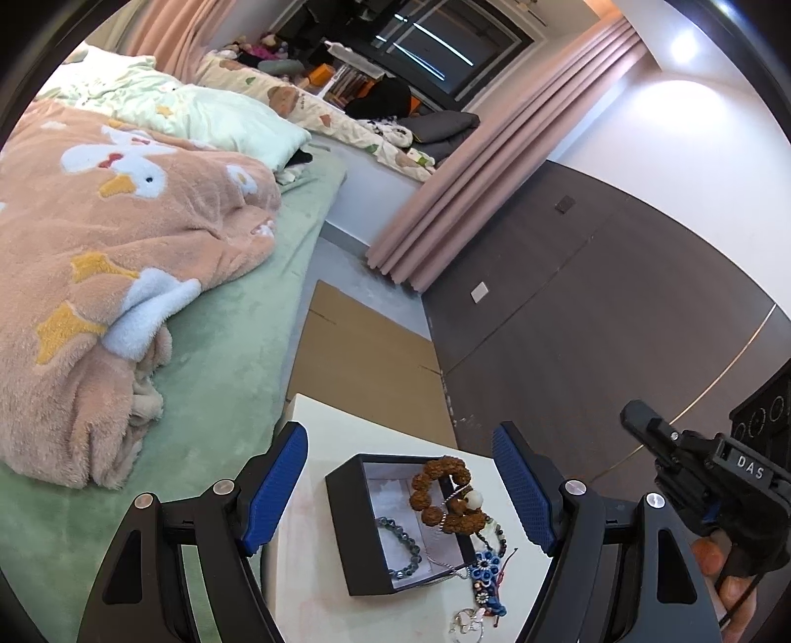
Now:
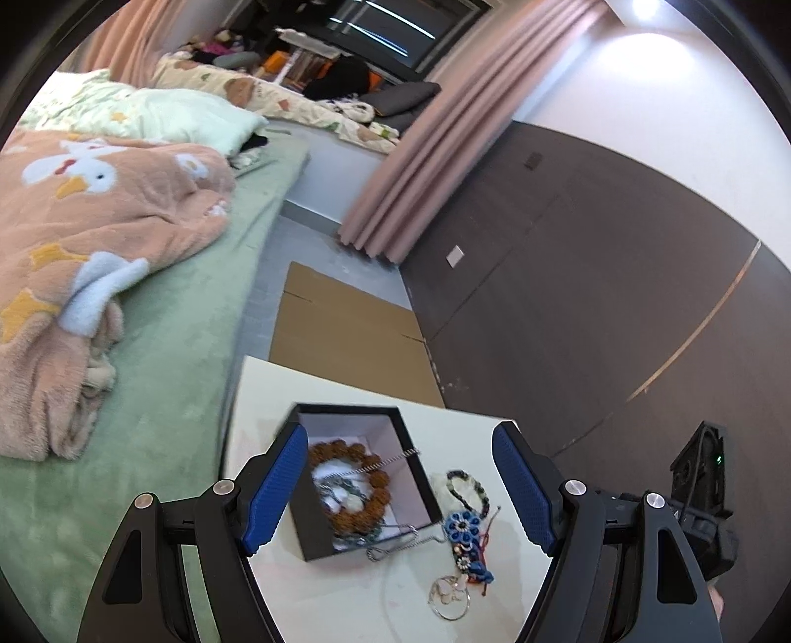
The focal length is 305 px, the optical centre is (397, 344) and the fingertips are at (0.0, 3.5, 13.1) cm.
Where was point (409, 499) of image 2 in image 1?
[445, 541]
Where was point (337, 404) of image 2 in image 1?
[385, 455]
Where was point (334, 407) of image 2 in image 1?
[383, 457]
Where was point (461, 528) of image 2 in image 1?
[483, 567]
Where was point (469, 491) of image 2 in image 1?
[490, 533]
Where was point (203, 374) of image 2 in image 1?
[254, 409]
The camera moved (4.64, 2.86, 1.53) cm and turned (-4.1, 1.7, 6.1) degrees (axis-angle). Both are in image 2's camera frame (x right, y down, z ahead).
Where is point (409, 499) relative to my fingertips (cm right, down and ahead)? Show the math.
Same point in image 1: (445, 541)
Lens distortion: too large to triangulate
Depth: about 24.6 cm
Right of the camera: about 1.0 cm
Down from the camera: about 13.8 cm
From the fingertips = (right, down, depth) - fingertips = (1.0, 13.8, 24.6) - (0.0, 3.5, 13.1) = (1.0, 10.3, 11.5) cm
Would closing now pinch that exact spot? no
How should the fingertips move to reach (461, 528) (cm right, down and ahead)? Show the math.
Same point in image 1: (483, 567)
Lens distortion: too large to triangulate
Depth: about 27.3 cm
Right of the camera: about 6.7 cm
Down from the camera: about 19.4 cm
From the fingertips = (right, down, depth) - fingertips = (6.7, 19.4, 27.3) - (0.0, 3.5, 13.1) = (6.7, 15.9, 14.2) cm
Would closing now pinch that exact spot? no
